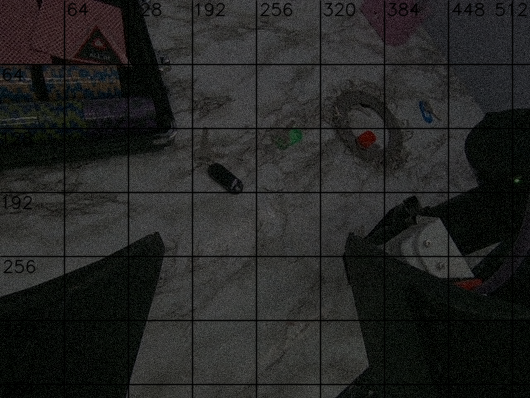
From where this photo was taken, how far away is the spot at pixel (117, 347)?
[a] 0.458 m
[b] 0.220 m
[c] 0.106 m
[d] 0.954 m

c

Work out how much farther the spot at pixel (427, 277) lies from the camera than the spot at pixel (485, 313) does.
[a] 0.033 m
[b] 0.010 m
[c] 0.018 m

a

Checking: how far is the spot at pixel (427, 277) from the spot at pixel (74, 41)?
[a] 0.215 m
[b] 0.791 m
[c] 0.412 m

c

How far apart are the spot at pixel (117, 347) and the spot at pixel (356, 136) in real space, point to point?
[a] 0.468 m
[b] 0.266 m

a

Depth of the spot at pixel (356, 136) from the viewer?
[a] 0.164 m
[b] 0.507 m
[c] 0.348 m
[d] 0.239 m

b

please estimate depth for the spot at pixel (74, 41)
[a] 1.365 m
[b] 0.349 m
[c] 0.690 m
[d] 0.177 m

b

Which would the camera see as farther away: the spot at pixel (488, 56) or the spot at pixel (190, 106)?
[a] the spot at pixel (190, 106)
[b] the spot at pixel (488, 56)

b

